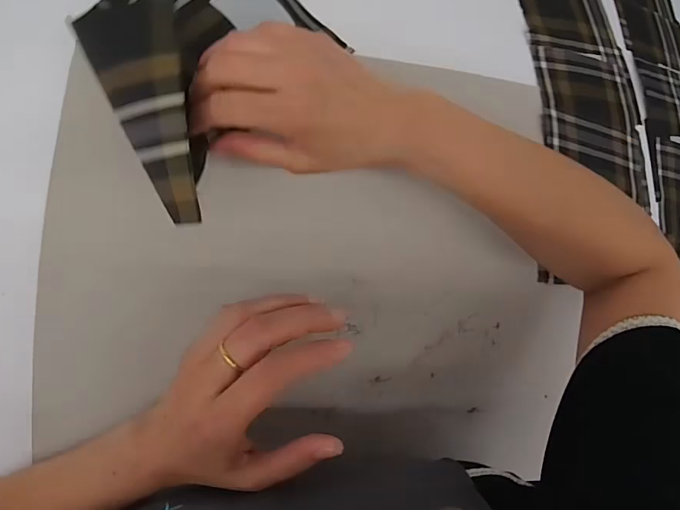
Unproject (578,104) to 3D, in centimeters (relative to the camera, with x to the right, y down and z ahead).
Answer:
(24.4, -13.9, 41.1)

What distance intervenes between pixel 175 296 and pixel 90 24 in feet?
0.627

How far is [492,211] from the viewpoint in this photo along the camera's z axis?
297 mm

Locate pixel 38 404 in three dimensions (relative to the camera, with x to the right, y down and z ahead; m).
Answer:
(-0.221, 0.122, 0.292)

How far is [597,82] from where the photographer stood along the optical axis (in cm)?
42.3

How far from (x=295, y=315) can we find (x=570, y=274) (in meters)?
0.202

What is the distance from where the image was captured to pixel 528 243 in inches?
12.12

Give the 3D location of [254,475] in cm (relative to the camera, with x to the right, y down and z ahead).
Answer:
(-4.1, 12.0, 23.1)

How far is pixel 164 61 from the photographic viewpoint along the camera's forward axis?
23.1 centimetres

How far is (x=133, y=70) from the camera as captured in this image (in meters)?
0.235

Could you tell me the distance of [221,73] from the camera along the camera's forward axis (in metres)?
0.242

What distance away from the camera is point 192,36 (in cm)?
28.8

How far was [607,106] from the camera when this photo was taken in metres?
0.424

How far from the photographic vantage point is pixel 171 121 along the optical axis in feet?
0.767

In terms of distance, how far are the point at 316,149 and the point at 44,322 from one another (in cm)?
23.2
